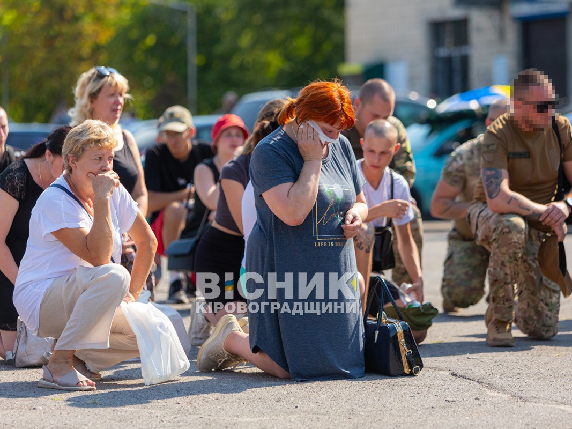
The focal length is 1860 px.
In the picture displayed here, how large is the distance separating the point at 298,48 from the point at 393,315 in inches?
2618

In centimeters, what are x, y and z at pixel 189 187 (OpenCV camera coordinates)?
(-95, -27, 1821)

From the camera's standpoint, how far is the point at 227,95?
40.6m

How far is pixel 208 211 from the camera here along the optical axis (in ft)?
51.0

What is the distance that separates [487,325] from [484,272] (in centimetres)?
240

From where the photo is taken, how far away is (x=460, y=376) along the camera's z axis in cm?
1020

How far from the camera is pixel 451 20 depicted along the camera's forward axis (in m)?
58.9

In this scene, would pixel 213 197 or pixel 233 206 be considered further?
pixel 213 197

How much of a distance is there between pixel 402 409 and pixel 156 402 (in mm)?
1264

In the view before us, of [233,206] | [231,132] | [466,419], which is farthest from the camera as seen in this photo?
[231,132]

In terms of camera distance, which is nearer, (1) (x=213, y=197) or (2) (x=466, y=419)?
(2) (x=466, y=419)

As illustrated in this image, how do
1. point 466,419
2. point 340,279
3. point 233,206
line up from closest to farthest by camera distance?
1. point 466,419
2. point 340,279
3. point 233,206

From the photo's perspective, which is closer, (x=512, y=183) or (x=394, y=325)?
(x=394, y=325)

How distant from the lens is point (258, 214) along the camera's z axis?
10046 mm

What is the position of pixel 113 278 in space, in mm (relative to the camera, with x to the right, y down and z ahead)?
(-893, 329, 9613)

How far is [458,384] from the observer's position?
9.79 m

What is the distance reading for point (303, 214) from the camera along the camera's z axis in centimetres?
946

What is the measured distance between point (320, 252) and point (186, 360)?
1.04 meters

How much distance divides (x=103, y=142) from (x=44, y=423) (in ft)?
6.29

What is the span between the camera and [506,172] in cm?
1230

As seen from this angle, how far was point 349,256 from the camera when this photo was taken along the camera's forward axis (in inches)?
397

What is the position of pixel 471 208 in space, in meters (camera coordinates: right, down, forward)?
(1.31, -0.04, 13.12)

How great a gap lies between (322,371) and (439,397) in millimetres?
920
